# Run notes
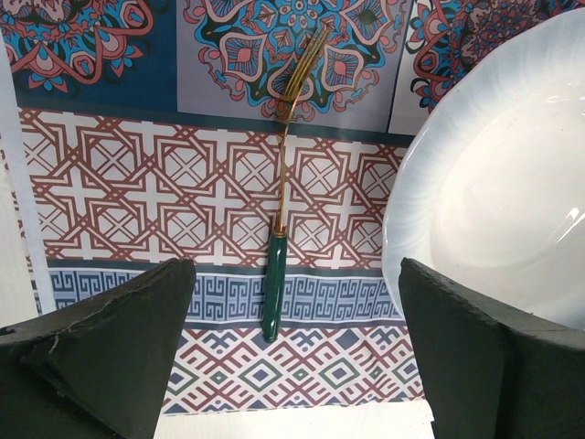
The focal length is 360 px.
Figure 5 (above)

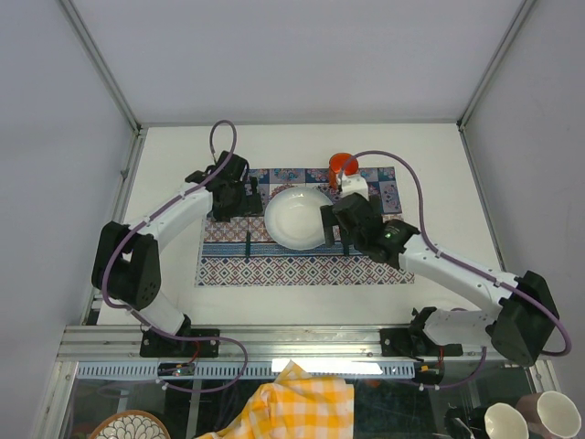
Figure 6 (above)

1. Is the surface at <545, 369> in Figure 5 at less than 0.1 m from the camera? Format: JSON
{"estimate": true}
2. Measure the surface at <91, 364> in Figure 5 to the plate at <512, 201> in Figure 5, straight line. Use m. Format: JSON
{"estimate_m": 0.246}
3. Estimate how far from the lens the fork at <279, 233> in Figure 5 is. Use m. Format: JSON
{"estimate_m": 0.211}
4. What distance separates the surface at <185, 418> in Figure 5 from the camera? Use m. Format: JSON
{"estimate_m": 0.276}
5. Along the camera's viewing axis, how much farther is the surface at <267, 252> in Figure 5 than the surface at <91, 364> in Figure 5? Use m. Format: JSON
{"estimate_m": 0.146}
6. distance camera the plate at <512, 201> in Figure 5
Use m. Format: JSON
{"estimate_m": 0.231}
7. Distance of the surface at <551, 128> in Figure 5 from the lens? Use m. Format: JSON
{"estimate_m": 0.212}
